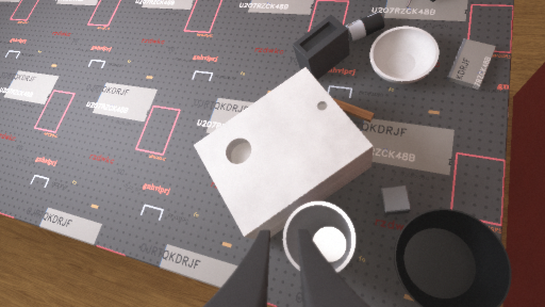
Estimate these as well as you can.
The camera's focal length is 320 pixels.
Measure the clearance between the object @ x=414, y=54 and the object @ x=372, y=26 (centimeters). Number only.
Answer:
1.9
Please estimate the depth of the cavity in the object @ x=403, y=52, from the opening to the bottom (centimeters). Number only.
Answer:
2.4
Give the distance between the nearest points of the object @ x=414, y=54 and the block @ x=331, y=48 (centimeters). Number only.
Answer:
3.2
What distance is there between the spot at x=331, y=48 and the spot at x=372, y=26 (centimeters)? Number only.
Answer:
7.8
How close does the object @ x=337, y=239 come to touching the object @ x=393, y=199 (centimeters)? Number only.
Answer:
4.9
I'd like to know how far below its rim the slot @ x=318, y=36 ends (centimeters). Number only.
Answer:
0.8
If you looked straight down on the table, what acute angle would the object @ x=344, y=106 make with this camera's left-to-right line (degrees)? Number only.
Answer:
30
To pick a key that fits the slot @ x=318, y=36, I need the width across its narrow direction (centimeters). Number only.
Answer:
1.8
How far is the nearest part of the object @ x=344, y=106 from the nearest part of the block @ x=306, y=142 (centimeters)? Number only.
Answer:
0.5
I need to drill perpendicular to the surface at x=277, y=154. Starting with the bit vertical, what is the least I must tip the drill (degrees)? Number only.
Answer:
0
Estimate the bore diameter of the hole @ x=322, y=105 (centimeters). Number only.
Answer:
1.2
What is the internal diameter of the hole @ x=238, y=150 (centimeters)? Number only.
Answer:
3.2
